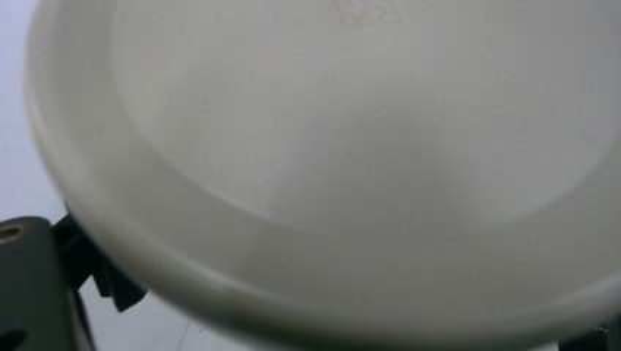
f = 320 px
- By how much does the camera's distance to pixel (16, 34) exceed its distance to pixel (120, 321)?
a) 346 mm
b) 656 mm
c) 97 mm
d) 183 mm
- c
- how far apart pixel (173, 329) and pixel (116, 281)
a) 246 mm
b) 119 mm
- b
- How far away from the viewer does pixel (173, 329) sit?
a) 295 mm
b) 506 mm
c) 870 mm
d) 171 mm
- d
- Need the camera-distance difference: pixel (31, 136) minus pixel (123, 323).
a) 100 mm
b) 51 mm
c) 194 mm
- b
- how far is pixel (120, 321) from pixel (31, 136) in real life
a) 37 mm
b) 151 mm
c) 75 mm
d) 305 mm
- b
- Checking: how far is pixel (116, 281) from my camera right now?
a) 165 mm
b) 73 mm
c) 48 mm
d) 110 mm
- b
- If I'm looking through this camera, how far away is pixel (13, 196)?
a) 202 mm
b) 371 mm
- a
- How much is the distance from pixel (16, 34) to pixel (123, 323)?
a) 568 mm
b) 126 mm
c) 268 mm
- c
